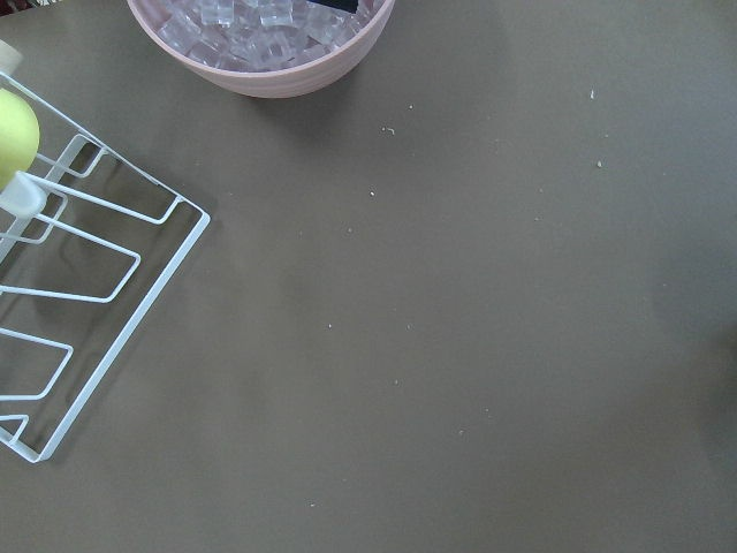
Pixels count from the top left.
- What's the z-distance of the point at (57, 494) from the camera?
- about 39.1 centimeters
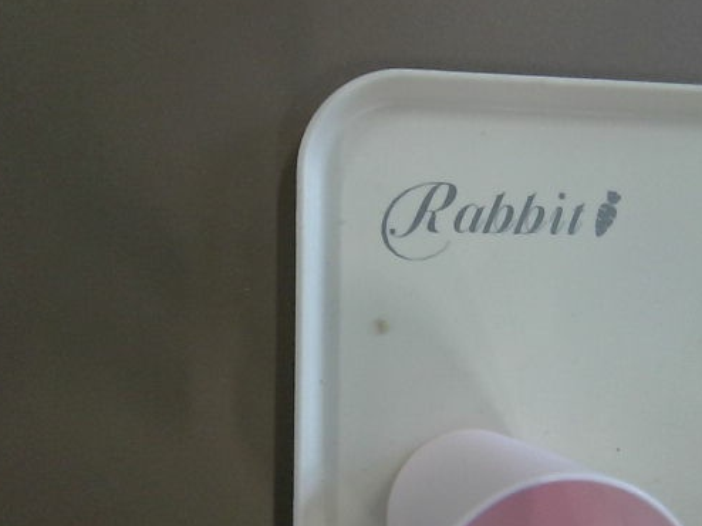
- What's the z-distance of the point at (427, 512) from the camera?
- about 19.2 centimeters
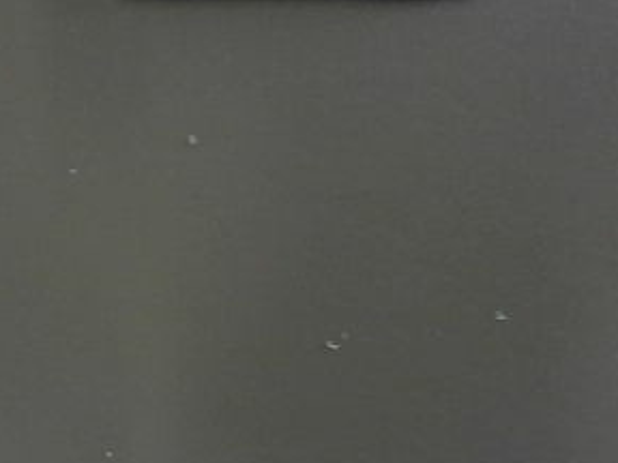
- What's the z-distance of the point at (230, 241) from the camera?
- about 33.3 centimeters
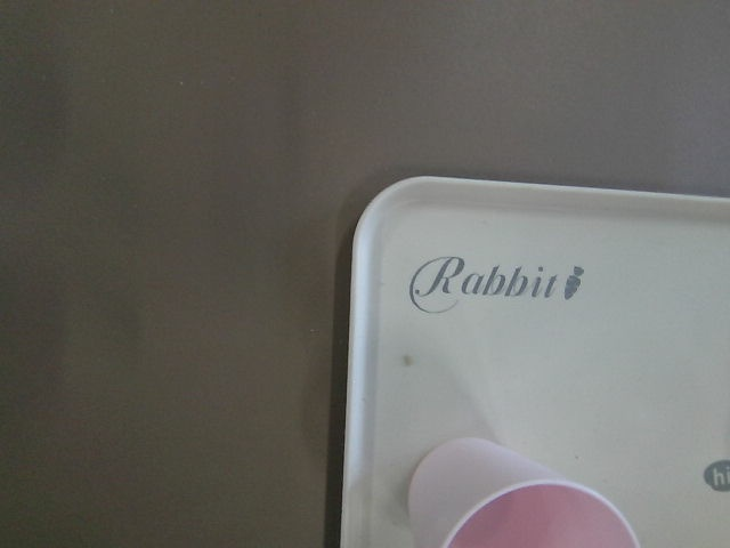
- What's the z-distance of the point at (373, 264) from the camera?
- about 25.3 centimeters
